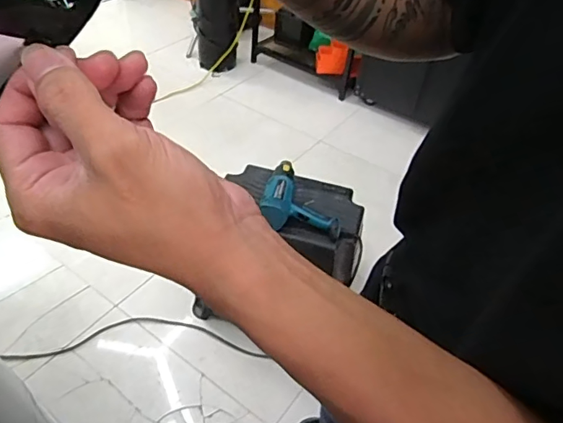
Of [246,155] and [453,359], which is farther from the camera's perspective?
[246,155]

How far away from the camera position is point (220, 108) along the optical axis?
2.22 m

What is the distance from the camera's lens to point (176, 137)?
202.2 centimetres

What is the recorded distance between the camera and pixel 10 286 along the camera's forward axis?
1.47 m

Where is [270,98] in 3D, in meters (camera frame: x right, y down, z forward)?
(-0.054, -0.538, 2.294)

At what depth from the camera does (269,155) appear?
6.641ft

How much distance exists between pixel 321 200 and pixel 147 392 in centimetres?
69.7

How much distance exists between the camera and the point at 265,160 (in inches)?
79.46

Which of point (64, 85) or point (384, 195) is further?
point (384, 195)

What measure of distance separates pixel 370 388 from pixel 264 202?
0.96 metres

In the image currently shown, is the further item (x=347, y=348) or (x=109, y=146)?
(x=347, y=348)

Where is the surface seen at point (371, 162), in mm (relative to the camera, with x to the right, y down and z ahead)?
(375, -203, 2041)

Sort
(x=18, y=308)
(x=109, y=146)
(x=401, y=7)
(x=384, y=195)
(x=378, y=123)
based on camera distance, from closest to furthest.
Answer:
(x=109, y=146)
(x=401, y=7)
(x=18, y=308)
(x=384, y=195)
(x=378, y=123)

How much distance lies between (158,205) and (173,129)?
2011mm

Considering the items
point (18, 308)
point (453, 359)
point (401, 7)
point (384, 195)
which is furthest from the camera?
point (384, 195)

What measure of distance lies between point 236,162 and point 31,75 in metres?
1.80

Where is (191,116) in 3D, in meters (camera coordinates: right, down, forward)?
(-0.409, -0.427, 2.158)

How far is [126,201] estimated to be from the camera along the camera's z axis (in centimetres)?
16.7

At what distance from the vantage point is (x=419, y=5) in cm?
33.3

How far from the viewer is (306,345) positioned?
0.19 metres

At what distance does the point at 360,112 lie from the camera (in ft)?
7.45

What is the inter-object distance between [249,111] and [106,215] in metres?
2.07

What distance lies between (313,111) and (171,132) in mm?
655
